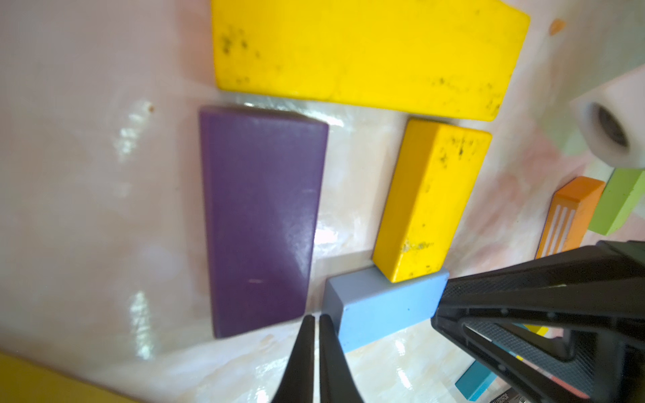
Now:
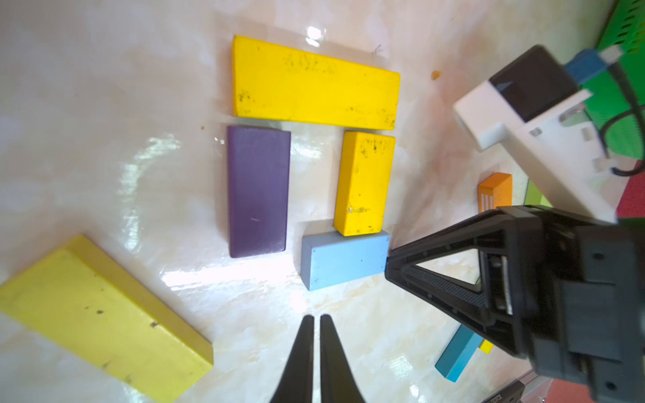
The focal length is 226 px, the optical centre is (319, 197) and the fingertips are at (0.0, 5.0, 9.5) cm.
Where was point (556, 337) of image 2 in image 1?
out of view
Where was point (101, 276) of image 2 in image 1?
out of view
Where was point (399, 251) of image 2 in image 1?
[455, 291]
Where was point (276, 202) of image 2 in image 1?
[295, 249]
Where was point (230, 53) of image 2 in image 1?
out of view
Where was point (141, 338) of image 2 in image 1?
out of view
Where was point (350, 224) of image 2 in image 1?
[403, 267]
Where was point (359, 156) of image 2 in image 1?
[436, 166]
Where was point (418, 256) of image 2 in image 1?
[491, 313]
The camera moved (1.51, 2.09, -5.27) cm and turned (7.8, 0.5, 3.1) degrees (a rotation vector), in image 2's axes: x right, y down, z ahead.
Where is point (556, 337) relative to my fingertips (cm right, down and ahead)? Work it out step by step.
Match in image 1: out of view, so can't triangulate
Estimated depth ≈ 9.3 cm
Right of the camera ≈ 9.8 cm
Down from the camera ≈ 5.4 cm
Offset = (right, down, depth) - fingertips = (9.8, 5.4, 9.3) - (0.0, 5.0, 9.5) = (9.8, 0.4, -0.2) cm
Is that point where the fingertips would close? no
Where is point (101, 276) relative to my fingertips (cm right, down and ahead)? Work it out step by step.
Match in image 1: out of view, so can't triangulate
Estimated depth ≈ 9.3 cm
Right of the camera ≈ -9.0 cm
Down from the camera ≈ 3.1 cm
Offset = (right, down, depth) - fingertips = (-9.0, 3.1, 9.3) - (0.0, 5.0, 9.5) = (-9.0, -1.9, -0.2) cm
Is that point where the fingertips would close? no
